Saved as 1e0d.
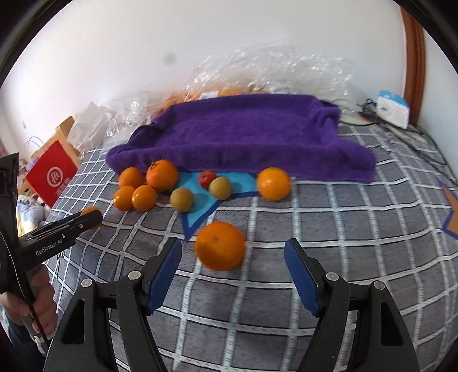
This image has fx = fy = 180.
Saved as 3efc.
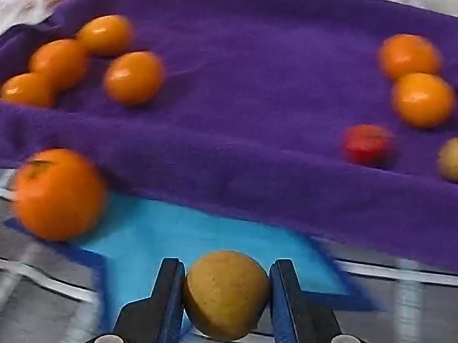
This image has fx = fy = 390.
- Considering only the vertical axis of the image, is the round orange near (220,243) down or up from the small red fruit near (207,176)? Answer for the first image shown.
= down
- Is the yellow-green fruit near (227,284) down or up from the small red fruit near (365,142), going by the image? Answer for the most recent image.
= down
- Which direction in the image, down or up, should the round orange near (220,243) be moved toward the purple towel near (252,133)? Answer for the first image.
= up
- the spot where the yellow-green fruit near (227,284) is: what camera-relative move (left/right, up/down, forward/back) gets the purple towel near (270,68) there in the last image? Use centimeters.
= left by 2.9, down by 10.2, back by 15.3
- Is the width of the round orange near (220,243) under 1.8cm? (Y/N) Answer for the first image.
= N
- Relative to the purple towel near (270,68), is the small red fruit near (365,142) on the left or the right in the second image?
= right
